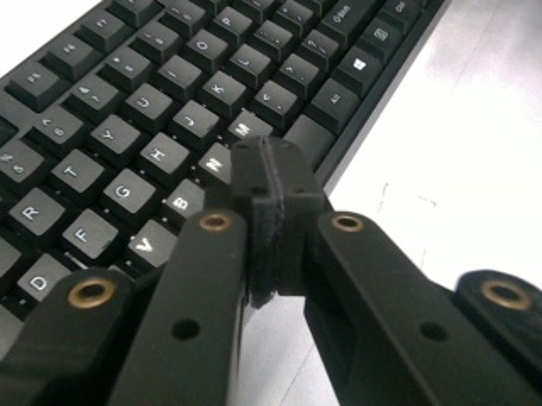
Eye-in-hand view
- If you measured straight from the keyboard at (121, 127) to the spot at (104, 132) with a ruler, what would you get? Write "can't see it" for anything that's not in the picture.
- 6 mm
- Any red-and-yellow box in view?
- nope
